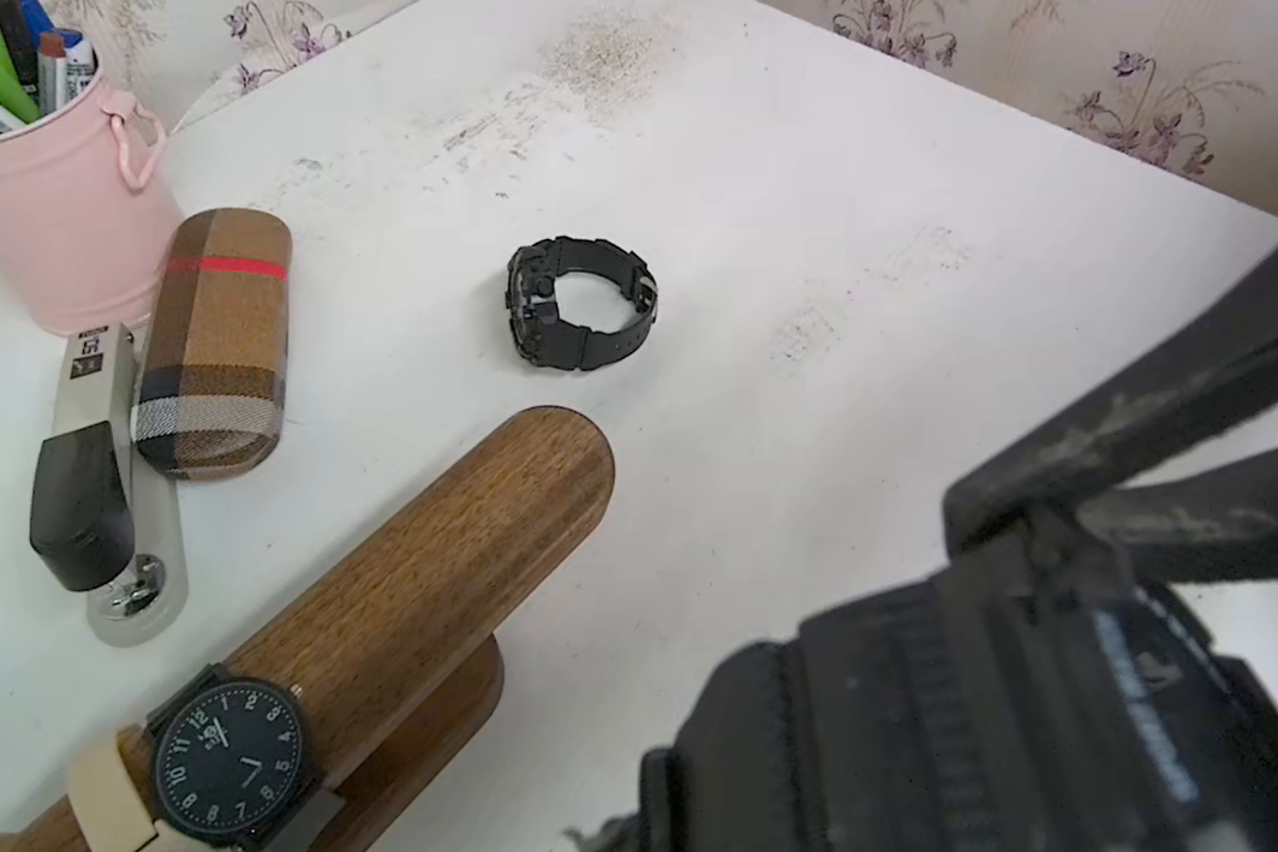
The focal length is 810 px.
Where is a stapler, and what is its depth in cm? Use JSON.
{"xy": [103, 513], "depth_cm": 31.1}
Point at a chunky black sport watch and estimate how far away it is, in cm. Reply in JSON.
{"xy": [560, 343], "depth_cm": 40.5}
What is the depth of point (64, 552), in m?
0.301
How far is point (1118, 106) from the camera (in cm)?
61.2
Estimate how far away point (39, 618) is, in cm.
34.6
